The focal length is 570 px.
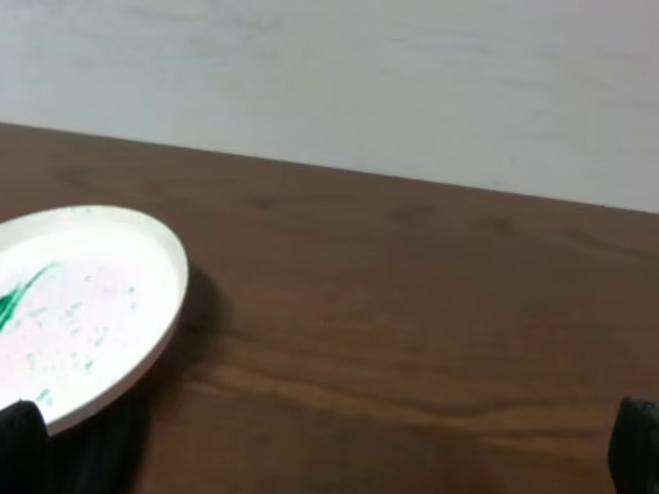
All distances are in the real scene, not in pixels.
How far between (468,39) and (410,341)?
0.305 m

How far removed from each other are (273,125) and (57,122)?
0.248m

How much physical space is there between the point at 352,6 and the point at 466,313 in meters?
0.305

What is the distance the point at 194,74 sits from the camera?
57.9 centimetres

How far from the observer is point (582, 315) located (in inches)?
16.97

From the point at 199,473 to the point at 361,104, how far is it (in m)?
0.400

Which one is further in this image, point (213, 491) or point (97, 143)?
point (97, 143)

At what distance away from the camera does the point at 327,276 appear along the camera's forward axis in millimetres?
445

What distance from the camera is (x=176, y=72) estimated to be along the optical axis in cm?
58.0

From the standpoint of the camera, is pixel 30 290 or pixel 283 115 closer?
pixel 30 290

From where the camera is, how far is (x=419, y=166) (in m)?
0.601

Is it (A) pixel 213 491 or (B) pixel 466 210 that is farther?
(B) pixel 466 210

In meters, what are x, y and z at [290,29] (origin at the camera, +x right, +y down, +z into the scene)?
(-0.037, -0.210, 0.546)

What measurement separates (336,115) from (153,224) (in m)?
0.269

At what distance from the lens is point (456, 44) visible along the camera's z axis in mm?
535

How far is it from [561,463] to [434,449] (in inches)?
2.73

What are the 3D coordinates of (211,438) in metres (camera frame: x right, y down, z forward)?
(-0.063, 0.102, 0.303)

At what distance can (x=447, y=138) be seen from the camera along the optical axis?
581mm

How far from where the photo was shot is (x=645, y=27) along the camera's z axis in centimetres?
50.7

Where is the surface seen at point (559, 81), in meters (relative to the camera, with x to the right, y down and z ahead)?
(0.218, -0.156, 0.540)

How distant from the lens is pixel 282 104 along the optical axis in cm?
58.4
